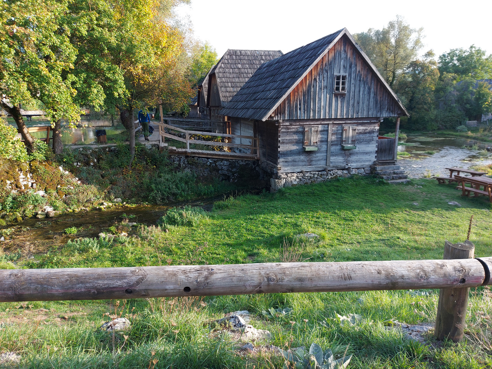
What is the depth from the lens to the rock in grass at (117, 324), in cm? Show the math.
Opposite edges: (100, 326), (130, 322)
Physical size across the line of sight ≈ 36.1 cm
Size in the image = √((130 - 100)² + (326 - 322)²) = 30 px
Focal length ≈ 300 px
Depth = focal length × physical size / size in the image = 300 × 36.1 / 30 = 361.0 cm
